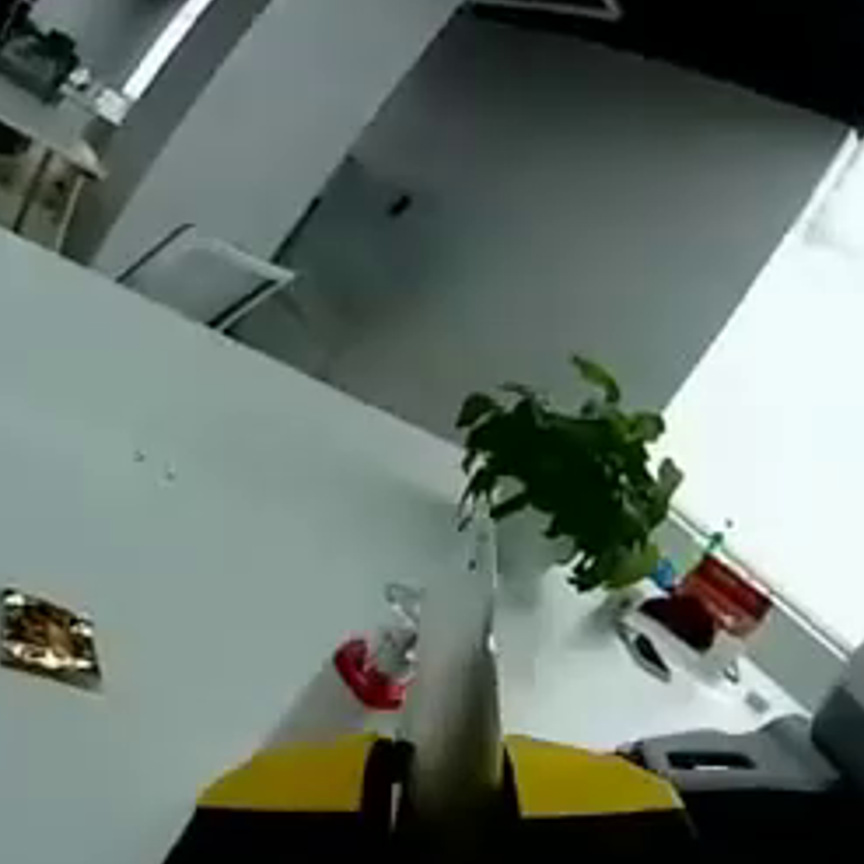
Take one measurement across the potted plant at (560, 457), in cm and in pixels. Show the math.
Real span ≈ 35.0 cm
Edges: (472, 397), (659, 525)
Apparent span = sqrt((659 - 472)^2 + (525 - 397)^2) = 227 px
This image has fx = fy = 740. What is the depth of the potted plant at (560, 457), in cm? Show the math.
Depth = focal length * real span / apparent span = 740 * 35.0 / 227 = 114.1 cm
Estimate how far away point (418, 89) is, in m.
4.000
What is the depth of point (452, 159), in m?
3.661
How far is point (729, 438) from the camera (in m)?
2.551
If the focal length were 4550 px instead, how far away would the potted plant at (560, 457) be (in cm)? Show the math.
Depth = focal length * real span / apparent span = 4550 * 35.0 / 227 = 701.5 cm
